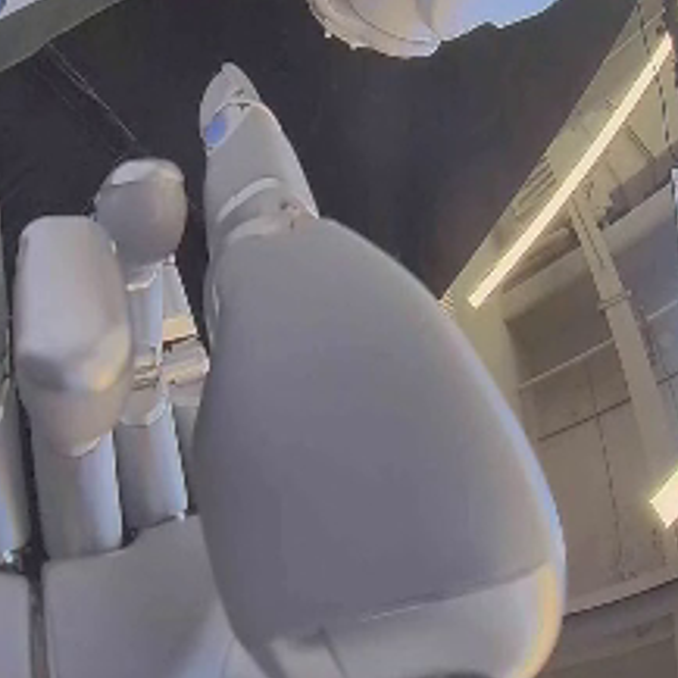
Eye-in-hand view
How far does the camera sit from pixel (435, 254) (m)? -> Close to 1.36m.
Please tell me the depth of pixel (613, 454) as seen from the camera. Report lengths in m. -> It's 2.46m away.
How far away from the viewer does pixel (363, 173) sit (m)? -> 1.20m or so.
